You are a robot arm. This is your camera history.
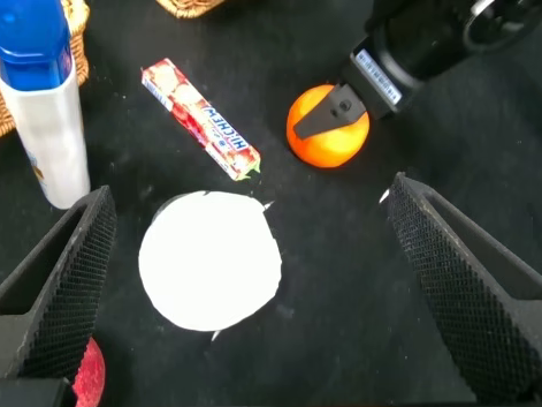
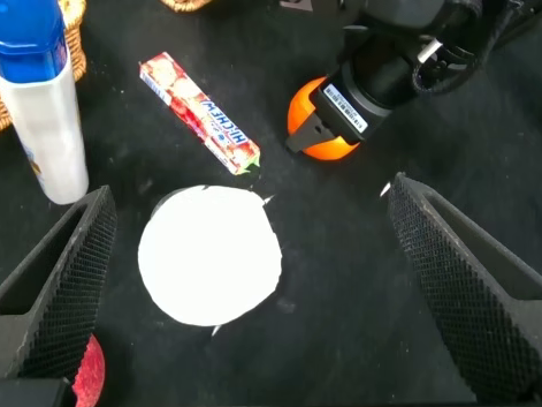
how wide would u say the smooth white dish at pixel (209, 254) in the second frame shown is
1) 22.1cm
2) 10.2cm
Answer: 2) 10.2cm
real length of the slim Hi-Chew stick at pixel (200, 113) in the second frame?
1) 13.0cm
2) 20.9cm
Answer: 1) 13.0cm
